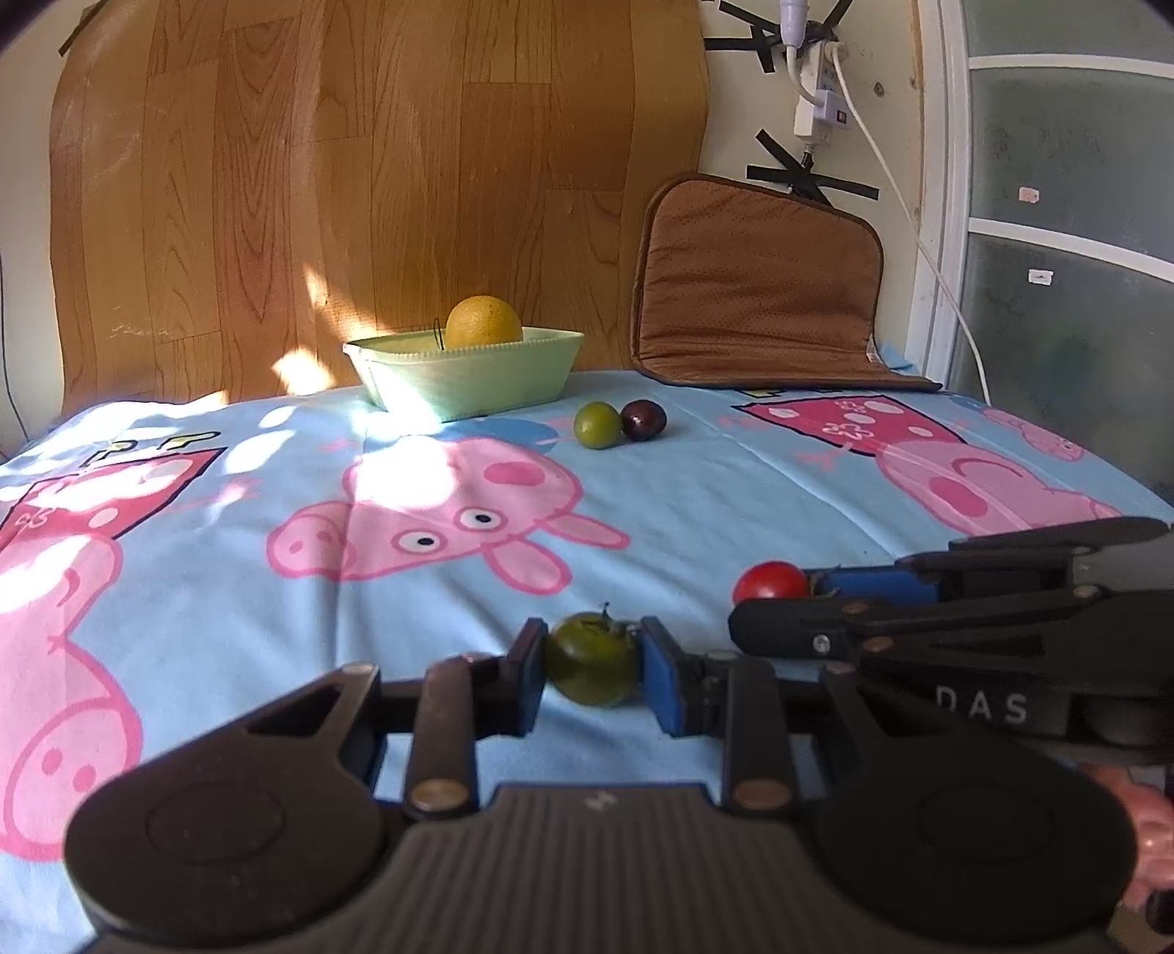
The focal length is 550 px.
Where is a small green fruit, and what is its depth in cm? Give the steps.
Pixel: (596, 422)
Edge pixels: (574, 425), (621, 425)
Span in pixels = 621 − 574 = 47 px
Actual span ≈ 2.9 cm
Distance = focal length × actual span ÷ span in pixels = 550 × 2.9 ÷ 47 = 33.9 cm
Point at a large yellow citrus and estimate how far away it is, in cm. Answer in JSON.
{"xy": [483, 319], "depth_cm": 41.2}
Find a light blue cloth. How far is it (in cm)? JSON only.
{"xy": [189, 617], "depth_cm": 16.6}
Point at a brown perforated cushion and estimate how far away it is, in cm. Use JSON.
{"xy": [756, 286], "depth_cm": 61.5}
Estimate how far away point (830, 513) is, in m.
0.268
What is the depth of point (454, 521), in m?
0.247
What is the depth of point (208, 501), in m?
0.252
